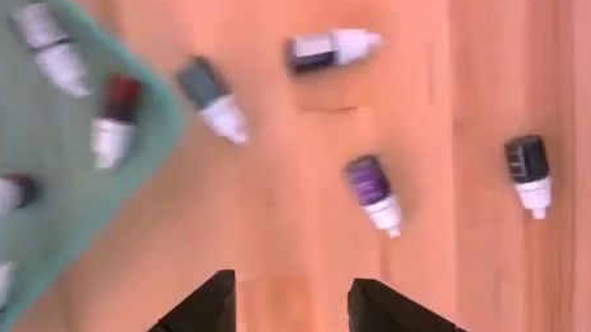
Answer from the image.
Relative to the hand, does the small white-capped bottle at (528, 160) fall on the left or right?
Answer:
right
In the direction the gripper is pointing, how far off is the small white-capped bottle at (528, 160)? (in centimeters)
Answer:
13.3cm
